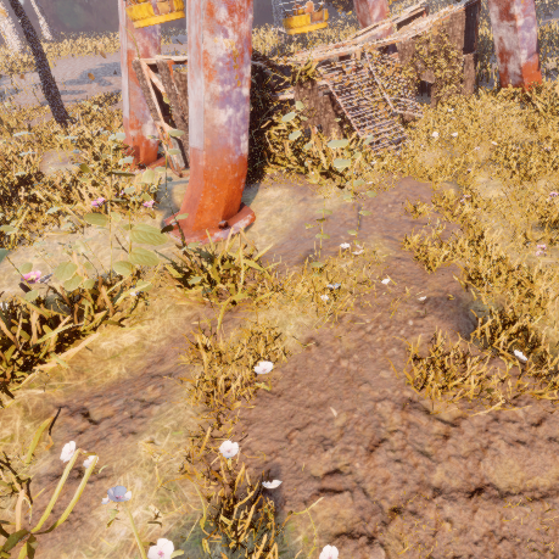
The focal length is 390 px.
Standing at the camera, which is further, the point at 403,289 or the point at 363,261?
the point at 363,261

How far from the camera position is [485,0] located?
5653cm

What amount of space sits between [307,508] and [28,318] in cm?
612

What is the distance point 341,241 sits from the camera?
9.13 meters

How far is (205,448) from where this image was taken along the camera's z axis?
513 centimetres

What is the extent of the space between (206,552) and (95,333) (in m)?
4.74

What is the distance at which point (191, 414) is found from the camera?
5604 millimetres

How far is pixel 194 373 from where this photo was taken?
650 centimetres

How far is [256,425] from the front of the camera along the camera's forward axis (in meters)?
5.41

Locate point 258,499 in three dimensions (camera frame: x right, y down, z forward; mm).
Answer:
(-212, 2483, 4364)

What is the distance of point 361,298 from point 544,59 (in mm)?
24962

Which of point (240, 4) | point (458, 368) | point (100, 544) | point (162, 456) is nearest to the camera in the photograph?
point (100, 544)

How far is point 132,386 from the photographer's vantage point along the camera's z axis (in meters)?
6.86

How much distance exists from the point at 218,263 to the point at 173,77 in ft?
21.7

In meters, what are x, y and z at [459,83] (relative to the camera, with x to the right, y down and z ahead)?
(8.39, -9.04, 17.47)

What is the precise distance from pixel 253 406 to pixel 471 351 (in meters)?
3.39

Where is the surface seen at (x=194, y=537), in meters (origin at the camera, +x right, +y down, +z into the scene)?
(-0.88, 2.76, 4.19)

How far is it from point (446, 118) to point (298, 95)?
6271 mm

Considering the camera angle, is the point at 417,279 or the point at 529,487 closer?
the point at 529,487

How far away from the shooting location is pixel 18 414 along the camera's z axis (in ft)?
21.1

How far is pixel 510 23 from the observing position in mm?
14523

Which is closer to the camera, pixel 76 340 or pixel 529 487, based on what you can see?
pixel 529 487

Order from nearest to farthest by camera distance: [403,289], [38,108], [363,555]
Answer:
1. [363,555]
2. [403,289]
3. [38,108]
